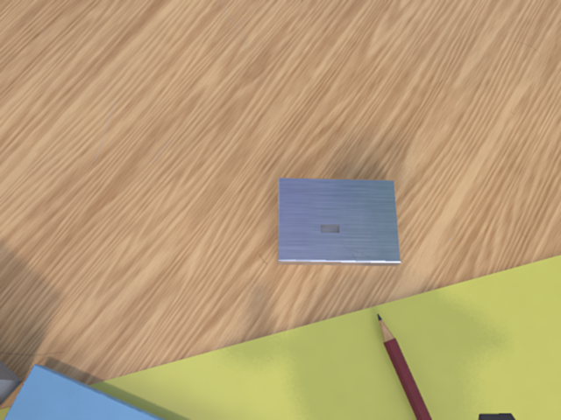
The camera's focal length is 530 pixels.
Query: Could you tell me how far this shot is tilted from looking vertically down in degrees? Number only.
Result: 20
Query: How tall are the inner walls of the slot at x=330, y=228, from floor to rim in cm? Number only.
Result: 0.7
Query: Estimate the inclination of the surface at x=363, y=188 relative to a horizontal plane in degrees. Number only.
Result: 0
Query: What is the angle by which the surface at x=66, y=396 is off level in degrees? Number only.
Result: 0
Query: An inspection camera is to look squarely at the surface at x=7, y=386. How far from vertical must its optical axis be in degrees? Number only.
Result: 90
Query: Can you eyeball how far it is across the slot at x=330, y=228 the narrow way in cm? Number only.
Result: 0.5
